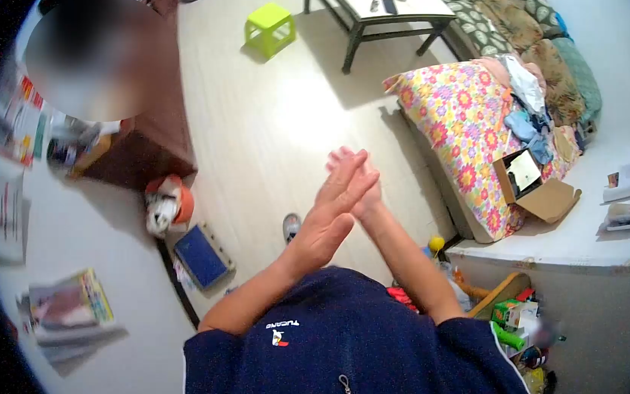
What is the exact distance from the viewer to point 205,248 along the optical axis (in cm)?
128.4

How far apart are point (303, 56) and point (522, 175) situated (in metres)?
1.725

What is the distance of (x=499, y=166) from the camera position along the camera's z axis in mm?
988

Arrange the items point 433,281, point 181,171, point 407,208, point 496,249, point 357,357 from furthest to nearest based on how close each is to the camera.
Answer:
point 407,208, point 181,171, point 496,249, point 433,281, point 357,357

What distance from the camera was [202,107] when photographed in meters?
1.410

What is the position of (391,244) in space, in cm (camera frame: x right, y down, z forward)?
(12.5, 7.9, 36.3)

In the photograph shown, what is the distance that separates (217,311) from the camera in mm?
290

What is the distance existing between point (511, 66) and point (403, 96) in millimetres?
1134

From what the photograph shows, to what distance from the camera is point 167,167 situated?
1157 millimetres

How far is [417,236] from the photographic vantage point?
1454mm

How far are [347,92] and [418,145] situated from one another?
625mm

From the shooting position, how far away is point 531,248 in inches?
26.11

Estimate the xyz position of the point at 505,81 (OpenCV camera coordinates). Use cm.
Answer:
(143.7, -88.6, 116.1)

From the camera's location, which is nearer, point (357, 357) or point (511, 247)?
point (357, 357)

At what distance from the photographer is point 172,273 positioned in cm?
129.1

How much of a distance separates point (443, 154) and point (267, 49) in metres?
1.377

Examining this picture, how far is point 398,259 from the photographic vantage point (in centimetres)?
35.6

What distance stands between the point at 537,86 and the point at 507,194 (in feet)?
4.355

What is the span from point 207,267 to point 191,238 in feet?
0.709

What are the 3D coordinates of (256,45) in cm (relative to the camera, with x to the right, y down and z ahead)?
(-45.5, -108.5, 138.3)

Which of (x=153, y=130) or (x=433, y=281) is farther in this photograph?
(x=153, y=130)

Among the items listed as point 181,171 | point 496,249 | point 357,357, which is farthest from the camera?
point 181,171

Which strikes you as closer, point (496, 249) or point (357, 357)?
point (357, 357)
